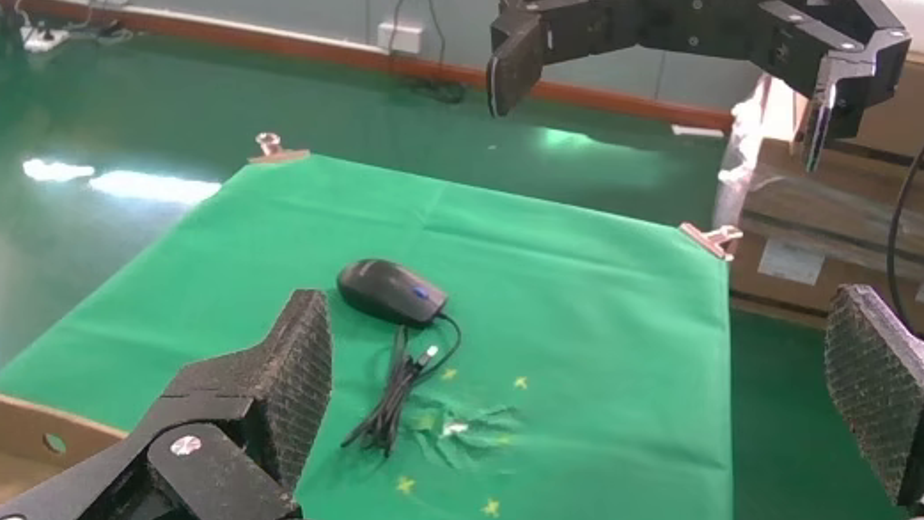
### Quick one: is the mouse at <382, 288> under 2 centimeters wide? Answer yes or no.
no

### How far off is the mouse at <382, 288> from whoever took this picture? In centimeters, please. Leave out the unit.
71.8

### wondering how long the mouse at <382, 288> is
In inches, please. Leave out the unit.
4.0

